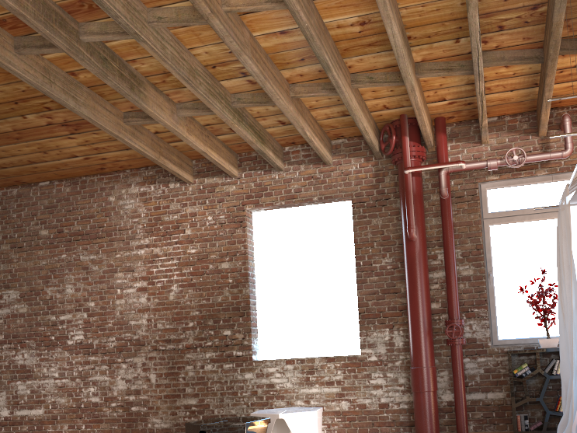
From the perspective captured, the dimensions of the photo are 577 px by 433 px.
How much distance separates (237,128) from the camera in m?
6.89

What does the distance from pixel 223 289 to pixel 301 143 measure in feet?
6.41

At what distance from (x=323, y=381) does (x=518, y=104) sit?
3.64m

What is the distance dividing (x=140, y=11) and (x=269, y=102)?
184 centimetres

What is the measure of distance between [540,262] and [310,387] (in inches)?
113

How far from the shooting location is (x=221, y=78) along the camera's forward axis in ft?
21.2

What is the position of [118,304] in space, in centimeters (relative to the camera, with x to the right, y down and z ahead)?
(-213, 110, 857)

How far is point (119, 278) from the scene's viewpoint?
862cm

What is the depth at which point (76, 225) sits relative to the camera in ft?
29.4

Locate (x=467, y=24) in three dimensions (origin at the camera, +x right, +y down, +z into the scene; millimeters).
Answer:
(1432, -1527, 5652)

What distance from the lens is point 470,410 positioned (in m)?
7.08

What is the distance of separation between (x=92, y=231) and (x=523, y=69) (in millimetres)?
5477

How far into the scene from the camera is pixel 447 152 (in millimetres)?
7444

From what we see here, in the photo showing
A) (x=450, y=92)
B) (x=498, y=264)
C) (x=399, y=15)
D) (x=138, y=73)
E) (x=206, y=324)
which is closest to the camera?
(x=399, y=15)

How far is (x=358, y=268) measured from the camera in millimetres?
7722

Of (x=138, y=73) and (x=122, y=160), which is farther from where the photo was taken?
(x=122, y=160)

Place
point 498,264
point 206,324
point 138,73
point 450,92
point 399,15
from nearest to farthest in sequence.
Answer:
point 399,15 → point 138,73 → point 450,92 → point 498,264 → point 206,324

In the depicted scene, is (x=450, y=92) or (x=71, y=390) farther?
(x=71, y=390)

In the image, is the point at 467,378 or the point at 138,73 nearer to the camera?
the point at 138,73

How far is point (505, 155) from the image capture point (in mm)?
7459

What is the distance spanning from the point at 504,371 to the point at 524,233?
4.89ft

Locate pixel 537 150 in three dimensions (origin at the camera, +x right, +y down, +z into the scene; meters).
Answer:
(2.66, -0.70, 7.36)

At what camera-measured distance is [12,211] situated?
929 cm
